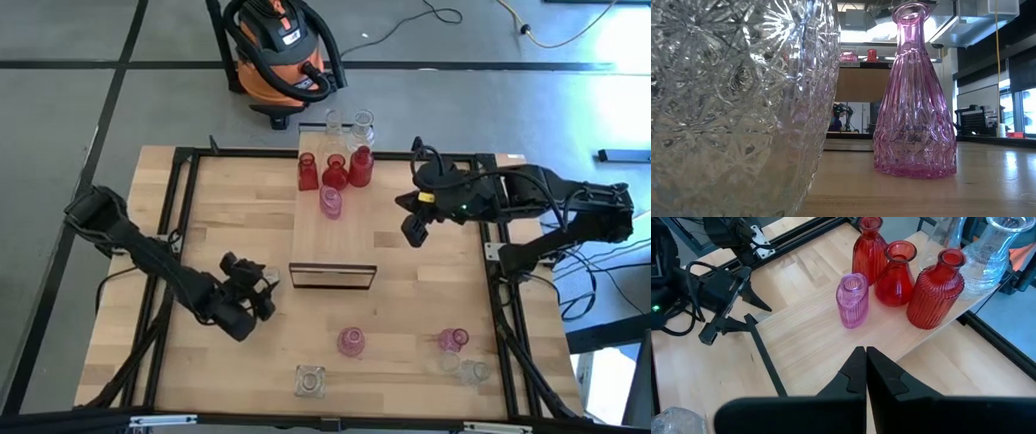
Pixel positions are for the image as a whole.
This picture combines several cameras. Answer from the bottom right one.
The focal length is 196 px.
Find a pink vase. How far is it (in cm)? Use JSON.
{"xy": [853, 299], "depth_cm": 28.2}
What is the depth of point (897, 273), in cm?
28.3
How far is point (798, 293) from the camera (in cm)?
57.3
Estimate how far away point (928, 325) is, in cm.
30.5
